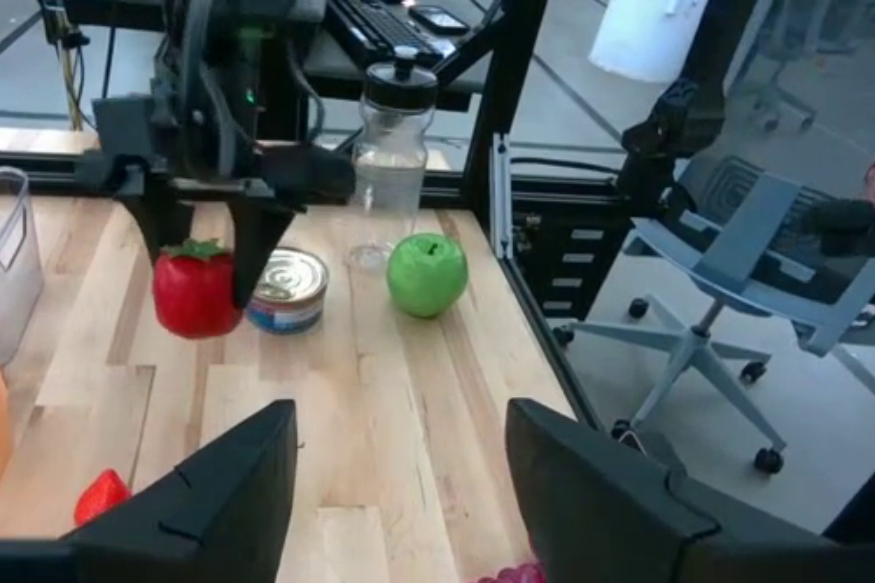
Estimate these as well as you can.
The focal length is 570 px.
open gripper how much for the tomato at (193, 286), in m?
0.048 metres
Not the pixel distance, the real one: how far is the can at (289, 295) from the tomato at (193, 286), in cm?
16.5 centimetres
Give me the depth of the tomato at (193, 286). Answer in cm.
35.7 centimetres
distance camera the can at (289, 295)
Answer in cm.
51.6 centimetres
